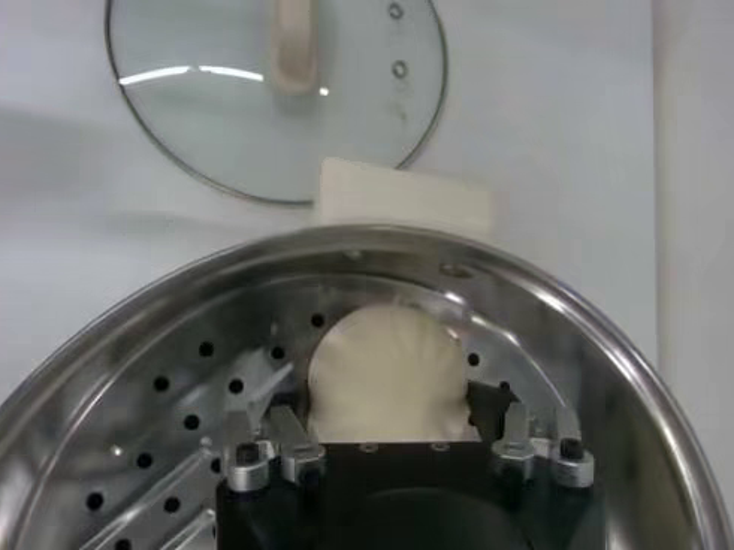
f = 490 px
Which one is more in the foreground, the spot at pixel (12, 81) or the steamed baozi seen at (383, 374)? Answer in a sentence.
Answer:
The steamed baozi seen at (383, 374) is closer to the camera.
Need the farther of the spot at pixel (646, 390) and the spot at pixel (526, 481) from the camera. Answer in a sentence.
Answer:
The spot at pixel (646, 390) is the farther one.
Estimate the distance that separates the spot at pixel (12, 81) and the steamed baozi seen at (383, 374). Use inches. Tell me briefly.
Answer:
About 14.3 in apart.
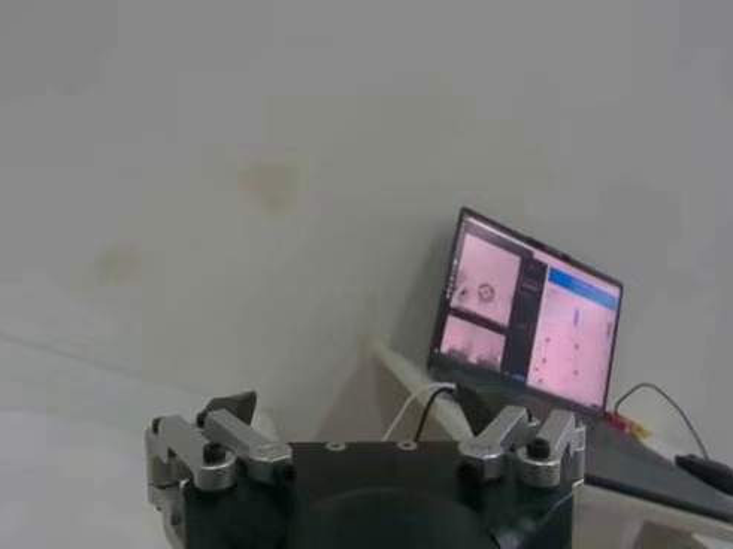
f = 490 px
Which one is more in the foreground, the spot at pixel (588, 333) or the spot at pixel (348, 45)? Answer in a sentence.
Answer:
The spot at pixel (348, 45) is closer to the camera.
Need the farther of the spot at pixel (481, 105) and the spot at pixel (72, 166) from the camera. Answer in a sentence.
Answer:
The spot at pixel (481, 105) is the farther one.
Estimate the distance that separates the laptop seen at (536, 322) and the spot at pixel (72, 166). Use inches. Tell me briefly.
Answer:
About 28.4 in apart.
